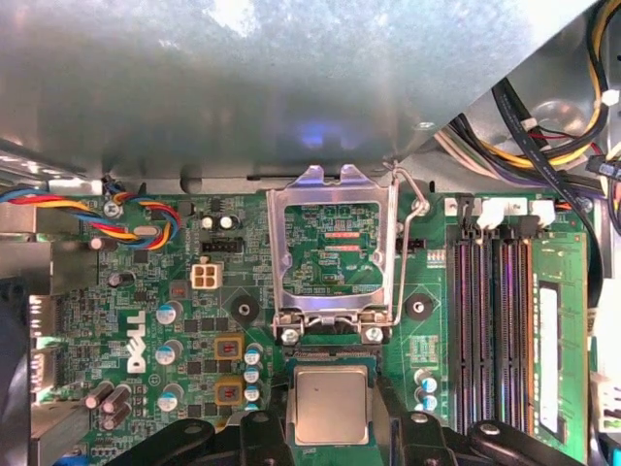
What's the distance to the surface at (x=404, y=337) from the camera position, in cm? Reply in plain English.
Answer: In camera coordinates, the surface at (x=404, y=337) has a depth of 16.8 centimetres.
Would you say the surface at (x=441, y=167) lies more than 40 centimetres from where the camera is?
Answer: No
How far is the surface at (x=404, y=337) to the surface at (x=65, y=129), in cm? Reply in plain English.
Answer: As the crow flies, the surface at (x=404, y=337) to the surface at (x=65, y=129) is 14.4 centimetres.
